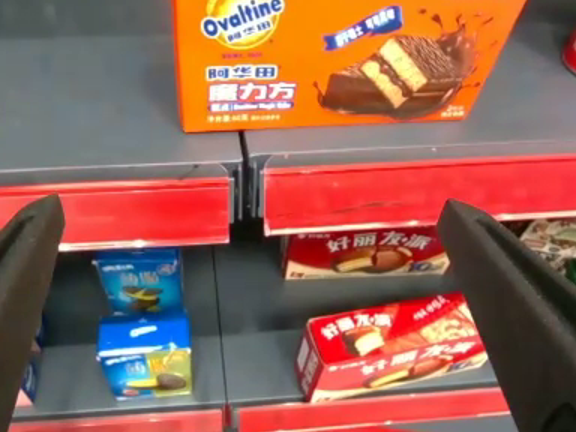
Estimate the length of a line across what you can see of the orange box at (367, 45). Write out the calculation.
Actual size ~ 17.5 cm
Edge pixels: (174, 45), (503, 45)
Apparent size = 503 - 174 = 329 px
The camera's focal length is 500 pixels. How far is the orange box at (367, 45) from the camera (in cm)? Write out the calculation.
Depth = focal length * actual size / apparent size = 500 * 17.5 / 329 = 26.6 cm
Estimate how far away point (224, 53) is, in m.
0.266
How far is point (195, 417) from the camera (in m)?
0.563
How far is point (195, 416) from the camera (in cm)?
56.2
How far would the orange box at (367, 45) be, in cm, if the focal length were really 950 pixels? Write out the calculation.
Depth = focal length * actual size / apparent size = 950 * 17.5 / 329 = 50.5 cm
